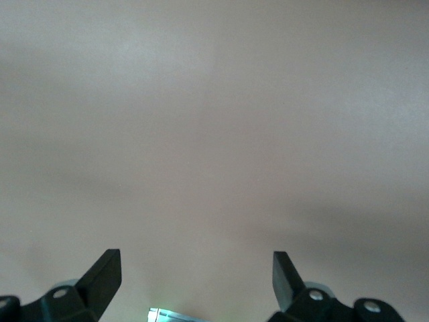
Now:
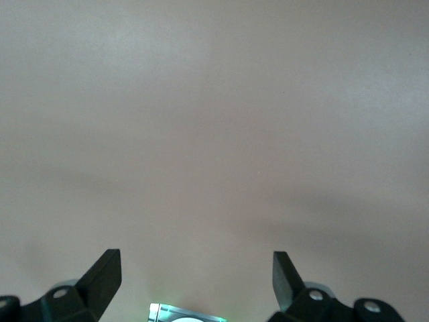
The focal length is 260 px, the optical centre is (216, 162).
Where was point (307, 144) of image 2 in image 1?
[306, 153]
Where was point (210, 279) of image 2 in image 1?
[208, 285]
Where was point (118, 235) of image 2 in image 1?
[119, 239]
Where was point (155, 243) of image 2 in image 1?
[156, 248]
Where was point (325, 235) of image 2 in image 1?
[323, 243]
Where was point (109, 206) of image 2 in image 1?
[112, 211]
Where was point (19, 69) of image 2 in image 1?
[30, 76]
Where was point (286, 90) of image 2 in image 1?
[286, 101]
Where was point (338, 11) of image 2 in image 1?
[336, 27]
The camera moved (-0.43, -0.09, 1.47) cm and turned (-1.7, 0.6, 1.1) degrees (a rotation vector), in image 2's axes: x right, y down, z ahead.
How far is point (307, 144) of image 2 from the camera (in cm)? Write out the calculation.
Same point in image 1: (306, 153)
Lens distortion: small
Without the rotation = (306, 153) rotated by (1.7, -0.6, -1.1) degrees = (303, 144)
Parallax in x = 303 - 307 = -4 px, too small to triangulate
Estimated depth: about 53.8 cm
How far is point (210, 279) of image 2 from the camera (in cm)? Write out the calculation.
Same point in image 1: (208, 285)
Lens distortion: small
Without the rotation = (208, 285) rotated by (1.7, -0.6, -1.1) degrees = (208, 276)
Parallax in y = 276 - 279 = -3 px, too small to triangulate
Estimated depth: about 62.1 cm
